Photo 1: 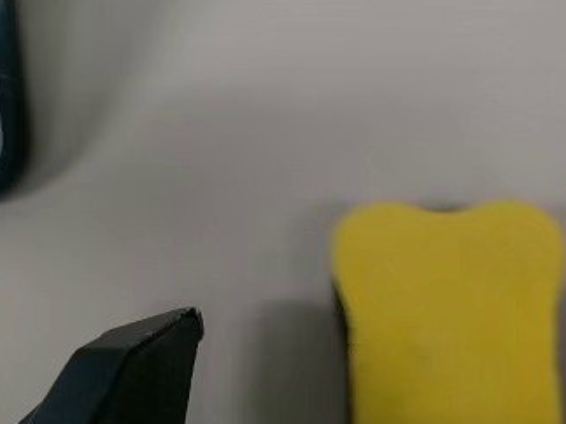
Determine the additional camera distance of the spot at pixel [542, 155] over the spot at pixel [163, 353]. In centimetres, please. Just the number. 2.7
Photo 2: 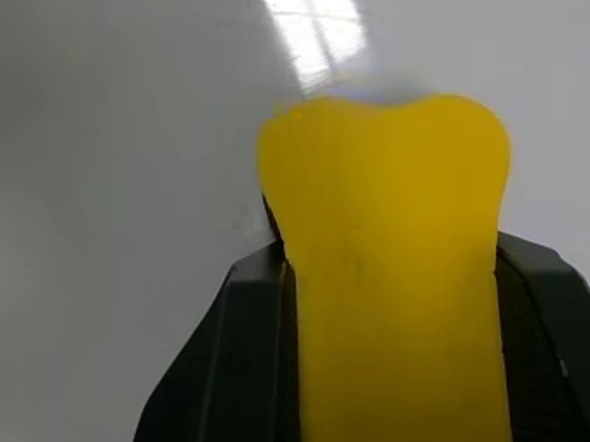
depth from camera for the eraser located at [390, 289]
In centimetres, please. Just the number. 8.1
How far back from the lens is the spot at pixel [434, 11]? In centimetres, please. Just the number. 12.4
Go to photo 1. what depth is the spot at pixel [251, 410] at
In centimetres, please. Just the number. 10.8
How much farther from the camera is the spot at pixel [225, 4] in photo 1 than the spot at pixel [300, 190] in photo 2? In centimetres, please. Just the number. 3.2
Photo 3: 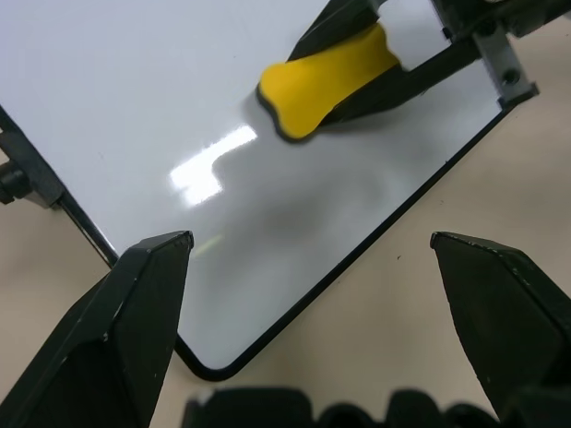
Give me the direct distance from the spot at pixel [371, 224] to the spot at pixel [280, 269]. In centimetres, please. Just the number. 5.2
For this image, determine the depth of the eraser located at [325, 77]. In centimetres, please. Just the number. 16.4
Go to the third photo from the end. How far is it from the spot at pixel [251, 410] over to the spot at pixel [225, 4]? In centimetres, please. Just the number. 6.7
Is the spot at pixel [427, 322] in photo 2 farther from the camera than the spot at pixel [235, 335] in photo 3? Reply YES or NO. NO
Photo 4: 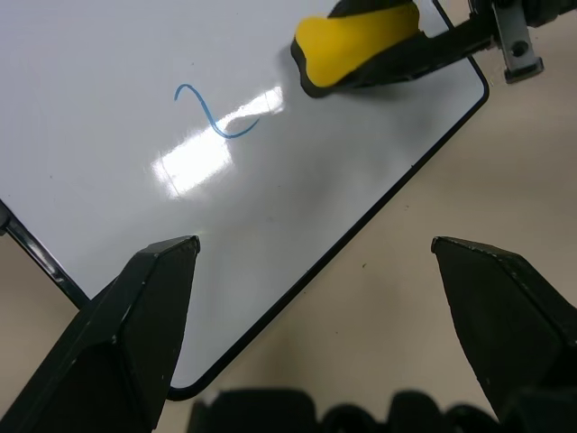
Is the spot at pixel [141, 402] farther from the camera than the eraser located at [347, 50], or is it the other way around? eraser located at [347, 50]
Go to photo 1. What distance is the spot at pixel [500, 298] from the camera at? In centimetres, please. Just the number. 9.5
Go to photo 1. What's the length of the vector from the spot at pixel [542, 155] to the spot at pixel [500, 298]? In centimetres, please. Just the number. 3.1
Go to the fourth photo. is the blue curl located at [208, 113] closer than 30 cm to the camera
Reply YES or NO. YES
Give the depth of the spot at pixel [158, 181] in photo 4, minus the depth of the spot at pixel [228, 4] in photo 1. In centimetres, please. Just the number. 3.0
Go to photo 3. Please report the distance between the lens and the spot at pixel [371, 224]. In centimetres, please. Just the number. 18.0
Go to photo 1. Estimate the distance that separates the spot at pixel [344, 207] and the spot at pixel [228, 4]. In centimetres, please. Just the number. 3.9
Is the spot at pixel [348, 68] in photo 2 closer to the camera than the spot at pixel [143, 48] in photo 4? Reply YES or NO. YES
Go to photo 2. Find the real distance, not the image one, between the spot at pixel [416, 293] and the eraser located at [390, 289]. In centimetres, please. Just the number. 0.3
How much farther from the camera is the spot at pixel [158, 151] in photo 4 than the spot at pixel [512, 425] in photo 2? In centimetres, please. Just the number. 7.4
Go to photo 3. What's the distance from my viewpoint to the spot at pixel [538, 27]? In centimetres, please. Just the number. 14.2
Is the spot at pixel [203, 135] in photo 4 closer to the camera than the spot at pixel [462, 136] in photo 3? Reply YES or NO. YES
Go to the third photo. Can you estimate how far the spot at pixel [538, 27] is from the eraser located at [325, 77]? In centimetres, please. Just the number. 8.6
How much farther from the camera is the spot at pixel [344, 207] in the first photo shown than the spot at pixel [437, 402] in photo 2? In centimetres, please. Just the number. 3.7
